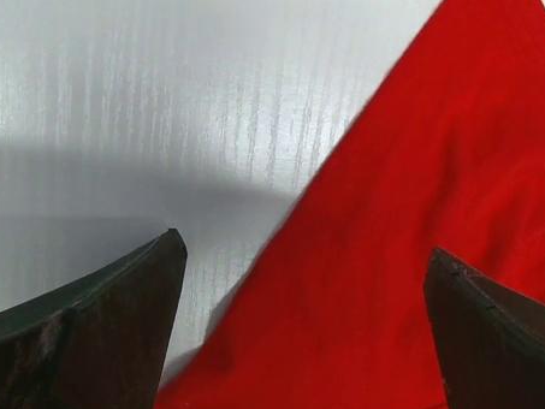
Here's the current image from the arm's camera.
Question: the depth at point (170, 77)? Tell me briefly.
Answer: The camera sees point (170, 77) at a depth of 14.6 cm.

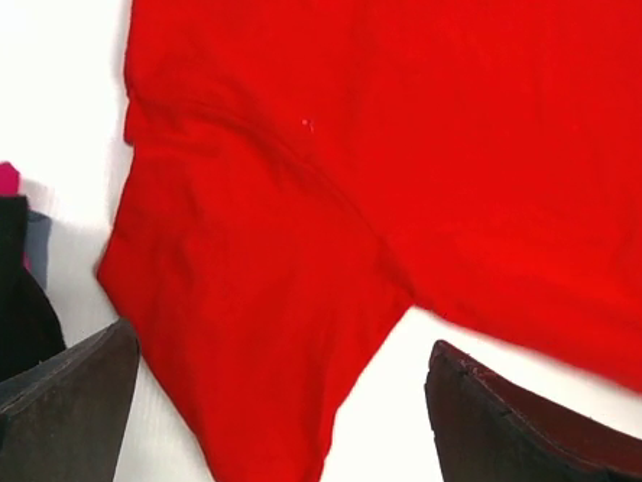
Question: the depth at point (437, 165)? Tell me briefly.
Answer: The camera sees point (437, 165) at a depth of 35.6 cm.

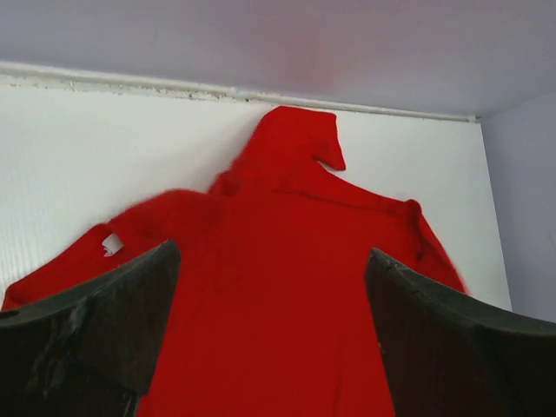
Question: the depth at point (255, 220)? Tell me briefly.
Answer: The camera sees point (255, 220) at a depth of 41.4 cm.

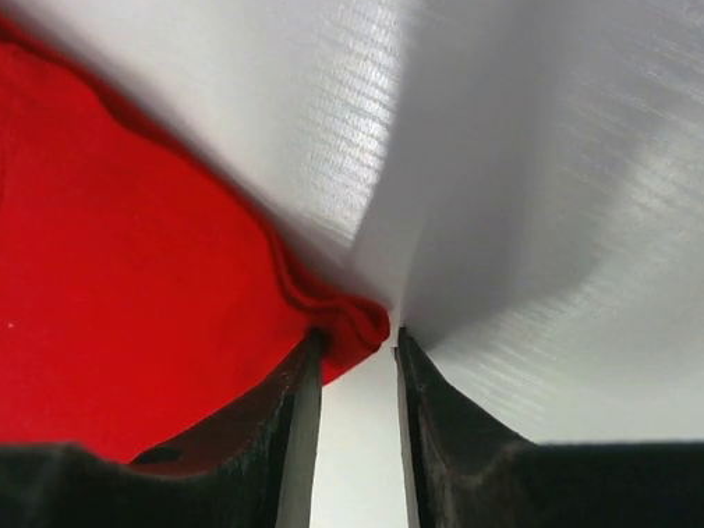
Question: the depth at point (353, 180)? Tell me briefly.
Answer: The camera sees point (353, 180) at a depth of 11.9 cm.

